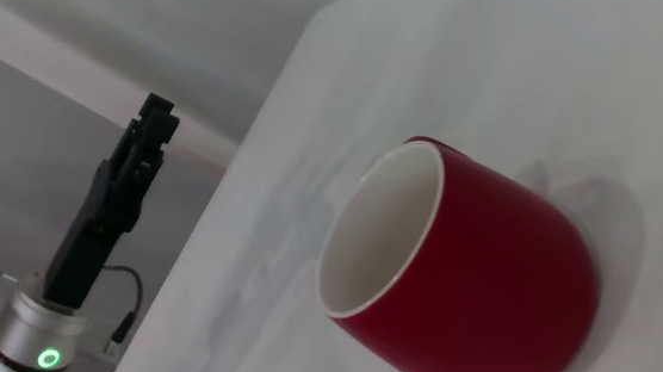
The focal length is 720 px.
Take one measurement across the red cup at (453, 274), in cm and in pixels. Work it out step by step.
Real size ~ 11.3 cm
Edges: (343, 210), (578, 347)
Apparent size = sqrt((578 - 343)**2 + (347 - 210)**2) = 272 px
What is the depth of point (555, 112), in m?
0.381
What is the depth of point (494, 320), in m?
0.266
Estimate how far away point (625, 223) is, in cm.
30.0
